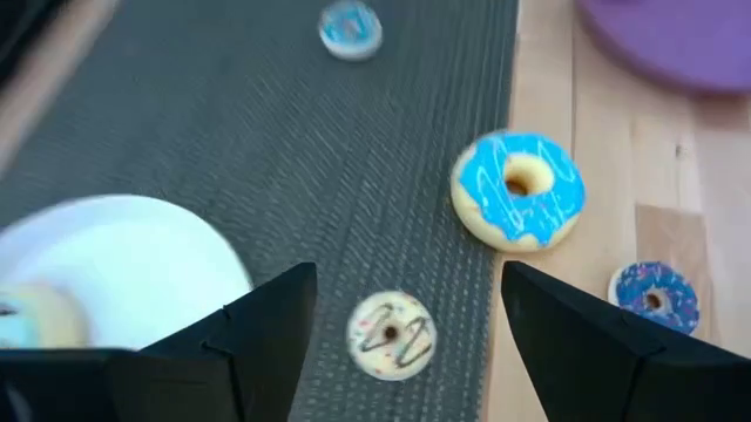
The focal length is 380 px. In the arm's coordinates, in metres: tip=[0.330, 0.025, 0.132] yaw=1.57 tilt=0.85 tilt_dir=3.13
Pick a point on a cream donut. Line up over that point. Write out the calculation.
Cream donut: pixel (393, 334)
Going straight down, the gripper lands at: (397, 347)
Error right in the picture ~ -0.002 m
Error up in the picture ~ 0.007 m
Picture right, in the arm's axes = (cos(yaw), sin(yaw)) = (cos(1.57), sin(1.57)) = (0.001, 1.000)
Picture up, in the arm's axes = (-sin(yaw), cos(yaw)) = (-1.000, 0.001)
Move = error right * picture right + error up * picture up = -0.002 * (0.001, 1.000) + 0.007 * (-1.000, 0.001) = (-0.007, -0.002) m
Target = tip + move = (0.330, 0.025) + (-0.007, -0.002) = (0.323, 0.023) m
Length of the move = sqrt((-0.007)**2 + (-0.002)**2) = 0.007 m
Lined up already (within 0.02 m)? 0.007 < 0.02, so yes
